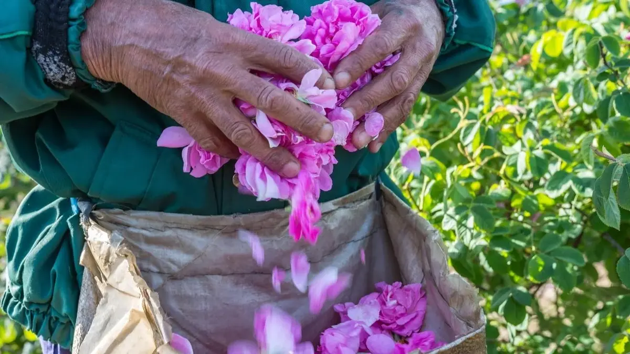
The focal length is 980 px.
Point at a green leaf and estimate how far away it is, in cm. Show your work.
Pixel: (606, 206)
Edges: (595, 182), (618, 229)
Size in the image = √((618 - 595)² + (229 - 182)²) = 52 px
True size ≈ 4.4 cm
Depth = focal length · true size / size in the image = 980 · 4.4 / 52 = 82.9 cm
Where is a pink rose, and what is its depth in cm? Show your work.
Pixel: (401, 307)
Edges: (394, 282), (410, 334)
Size in the image = √((410 - 394)² + (334 - 282)²) = 54 px
True size ≈ 4.8 cm
Depth = focal length · true size / size in the image = 980 · 4.8 / 54 = 87.1 cm
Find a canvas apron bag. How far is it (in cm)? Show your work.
Pixel: (233, 287)
Edges: (82, 287), (469, 284)
Size in the image = √((469 - 82)² + (287 - 284)²) = 387 px
True size ≈ 32.9 cm
Depth = focal length · true size / size in the image = 980 · 32.9 / 387 = 83.3 cm
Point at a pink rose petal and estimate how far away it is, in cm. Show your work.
Pixel: (326, 287)
Edges: (309, 306), (343, 272)
Size in the image = √((343 - 309)² + (306 - 272)²) = 48 px
True size ≈ 4.2 cm
Depth = focal length · true size / size in the image = 980 · 4.2 / 48 = 85.8 cm
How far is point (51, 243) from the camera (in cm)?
84.3
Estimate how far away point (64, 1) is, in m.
0.716
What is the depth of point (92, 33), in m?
0.728
